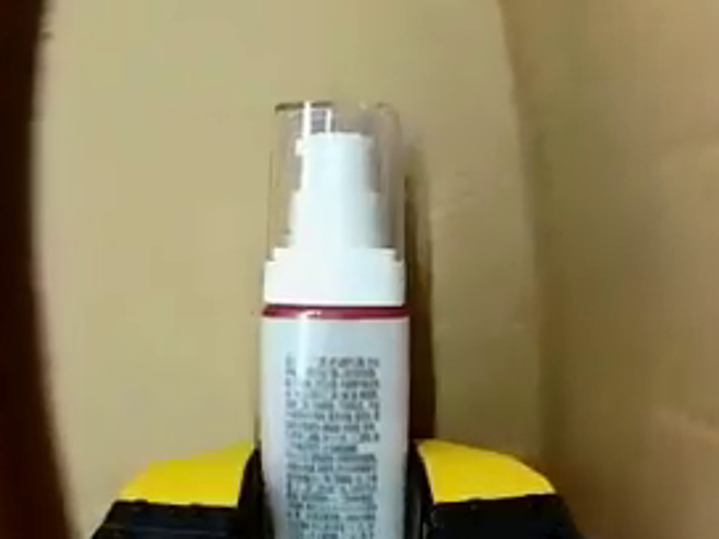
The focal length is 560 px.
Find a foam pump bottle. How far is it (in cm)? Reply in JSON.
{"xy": [337, 326], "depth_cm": 10.4}
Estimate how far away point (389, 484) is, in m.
0.094
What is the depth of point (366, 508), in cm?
9.2
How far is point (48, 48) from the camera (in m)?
0.138
